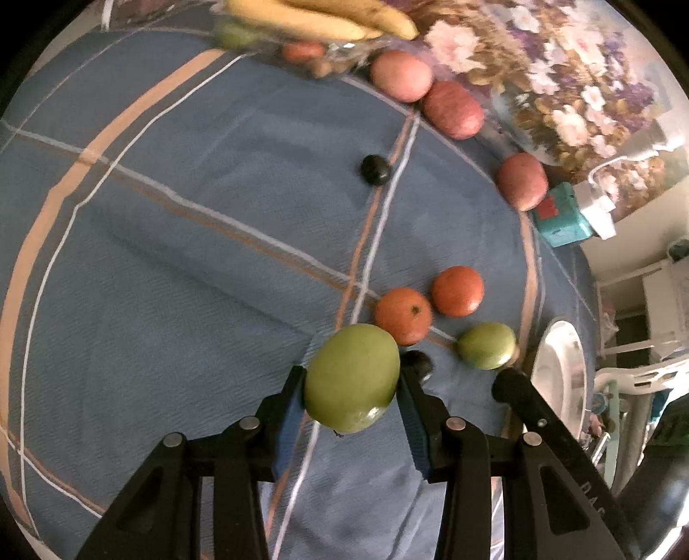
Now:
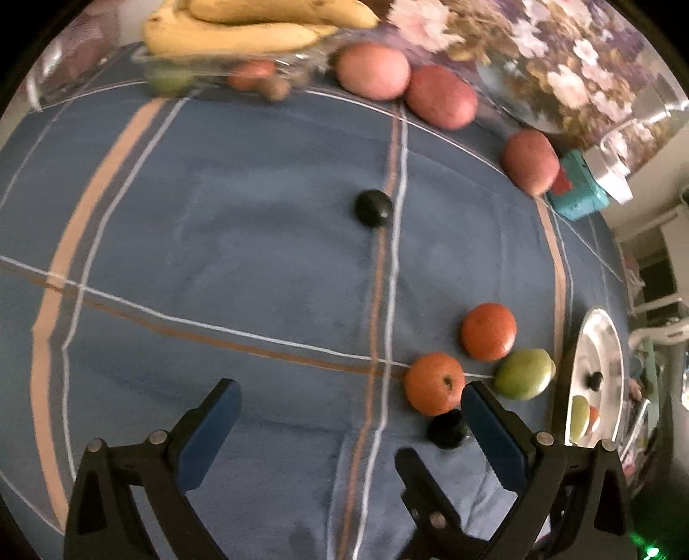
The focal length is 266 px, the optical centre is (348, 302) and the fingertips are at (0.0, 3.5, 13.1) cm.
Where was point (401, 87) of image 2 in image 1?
[420, 93]
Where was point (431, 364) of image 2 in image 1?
[402, 293]
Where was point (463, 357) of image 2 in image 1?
[431, 309]
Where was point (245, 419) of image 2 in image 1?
[225, 296]
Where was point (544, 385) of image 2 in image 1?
[506, 359]
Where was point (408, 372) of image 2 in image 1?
[379, 302]
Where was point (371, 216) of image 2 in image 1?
[373, 176]
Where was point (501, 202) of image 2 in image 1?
[487, 203]
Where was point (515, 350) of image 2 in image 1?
[481, 320]
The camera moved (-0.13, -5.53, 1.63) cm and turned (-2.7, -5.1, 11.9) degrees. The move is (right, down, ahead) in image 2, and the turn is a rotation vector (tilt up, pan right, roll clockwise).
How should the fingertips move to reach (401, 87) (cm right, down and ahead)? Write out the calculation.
Match in image 1: (420, 93)
Lens distortion: too large to triangulate
Depth ≈ 19.0 cm
Right of the camera ≈ 5.1 cm
Down from the camera ≈ -20.8 cm
From the fingertips = (right, down, depth) − fingertips = (5.1, -20.8, 19.0) − (0.0, 3.5, 13.1) = (5.1, -24.3, 5.9) cm
Between the fingers? no
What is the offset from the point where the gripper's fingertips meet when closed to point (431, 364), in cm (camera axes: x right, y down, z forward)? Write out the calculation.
Match in image 1: (402, 293)
Lens distortion: small
Corrected for the turn = (402, 293) rotated by (2.7, 5.1, -11.9) degrees = (423, 266)
Parallax in y = 266 − 364 = -98 px
Pixels from centre = 266 − 302 = -36 px
Depth = (focal length × move down − pixels from centre × move ahead) / parallax = (266 × (-5.53) − (-36) × 1.63) / (-98) = (-1470.98 − (-58.68)) / (-98) = -1412.3 / (-98) = 14.4 cm
Right of the camera ≈ 4.8 cm
Down from the camera ≈ 3.6 cm
From the fingertips = (right, down, depth) − fingertips = (4.8, 3.6, 14.4) − (0.0, 3.5, 13.1) = (4.8, 0.1, 1.3) cm
Between the fingers? maybe
